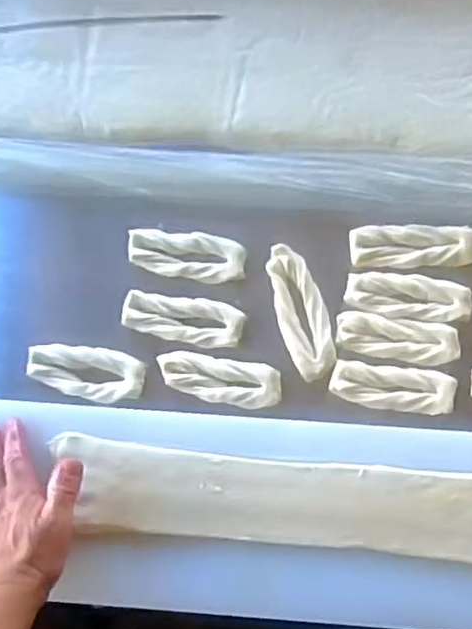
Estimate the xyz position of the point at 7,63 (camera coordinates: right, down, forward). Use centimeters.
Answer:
(-19.8, -22.0, 70.2)

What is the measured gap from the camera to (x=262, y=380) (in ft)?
1.990

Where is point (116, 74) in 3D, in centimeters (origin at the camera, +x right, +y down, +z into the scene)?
(-9.9, -20.8, 67.2)

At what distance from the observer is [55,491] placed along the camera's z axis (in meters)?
0.570

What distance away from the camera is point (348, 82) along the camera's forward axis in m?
0.617

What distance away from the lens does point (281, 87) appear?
2.074 feet

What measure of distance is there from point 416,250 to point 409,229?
20mm

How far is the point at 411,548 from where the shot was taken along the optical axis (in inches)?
21.38

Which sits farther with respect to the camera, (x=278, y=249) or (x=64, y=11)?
(x=64, y=11)

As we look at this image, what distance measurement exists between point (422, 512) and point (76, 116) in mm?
471

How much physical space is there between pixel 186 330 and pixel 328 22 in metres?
0.299

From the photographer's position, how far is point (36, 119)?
0.686 metres

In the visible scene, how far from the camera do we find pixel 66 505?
0.566 metres

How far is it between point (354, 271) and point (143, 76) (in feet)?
0.840

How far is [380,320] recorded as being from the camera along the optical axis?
0.592 metres

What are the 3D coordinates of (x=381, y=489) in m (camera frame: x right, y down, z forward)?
(0.125, 0.150, 0.549)

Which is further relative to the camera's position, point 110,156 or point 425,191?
point 110,156

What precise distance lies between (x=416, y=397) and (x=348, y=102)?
26.6 centimetres

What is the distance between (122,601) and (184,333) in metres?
0.240

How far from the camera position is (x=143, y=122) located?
0.659 meters
